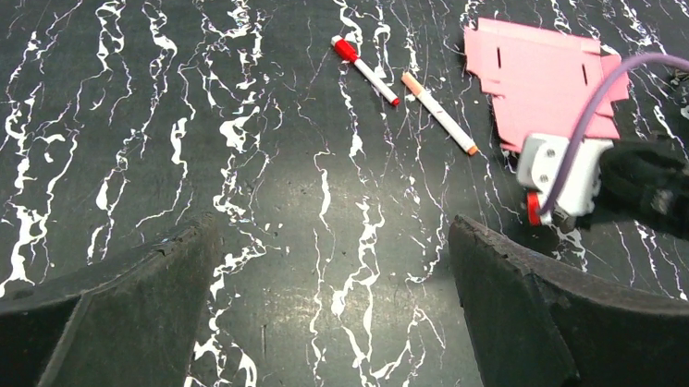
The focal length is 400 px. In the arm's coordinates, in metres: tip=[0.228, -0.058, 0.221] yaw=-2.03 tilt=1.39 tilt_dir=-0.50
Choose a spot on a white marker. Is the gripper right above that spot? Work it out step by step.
White marker: at (344, 50)
Where the gripper would land: (287, 317)
Offset right in the picture ≈ 0.047 m
Offset up in the picture ≈ 0.299 m
Picture right, in the arm's axes = (cos(yaw), sin(yaw)) = (cos(-2.03), sin(-2.03)) = (-0.443, -0.896)
Picture up, in the arm's axes = (-sin(yaw), cos(yaw)) = (0.896, -0.443)
Move = offset right × picture right + offset up × picture up = 0.047 × (-0.443, -0.896) + 0.299 × (0.896, -0.443) = (0.247, -0.175) m
New position = tip + move = (0.228, -0.058) + (0.247, -0.175) = (0.475, -0.233) m
Length of the move = √(0.247² + (-0.175)²) = 0.303 m
Lined up (within 0.02 m)? 0.303 ≥ 0.02, so no
